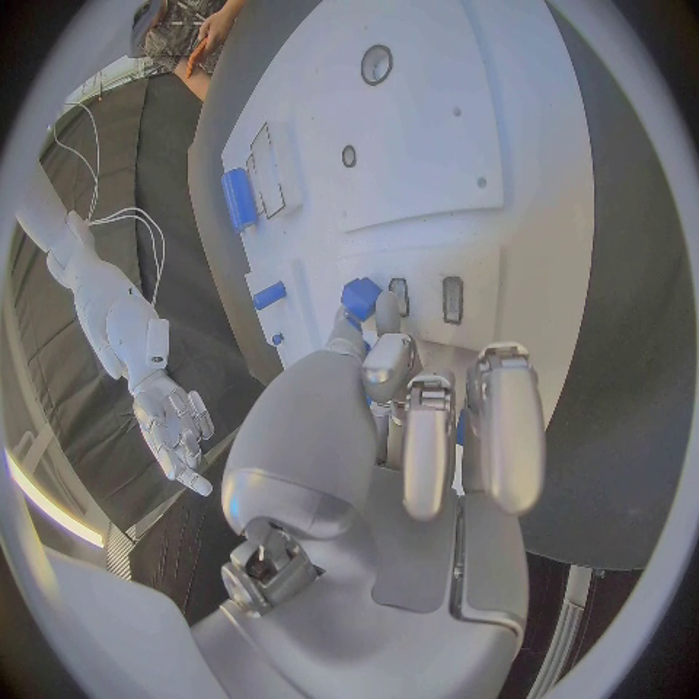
### The point at [436, 178] or the point at [396, 275], farther from camera?
A: the point at [396, 275]
B: the point at [436, 178]
A

### How much distance lies between the point at [261, 197] and the point at [273, 313], point to point?
A: 0.771 m
B: 0.434 m
C: 0.138 m
D: 0.244 m
C

### What's the distance from my viewpoint to the point at [261, 197]?
A: 0.081 m
B: 0.177 m
C: 0.037 m
B

### From the camera's point of view, is the point at [273, 313] more than 0.14 m away?
A: Yes
B: No
A

### What's the distance from my viewpoint to the point at [224, 443]?
A: 0.149 m
B: 0.546 m
C: 1.045 m
D: 0.285 m
C

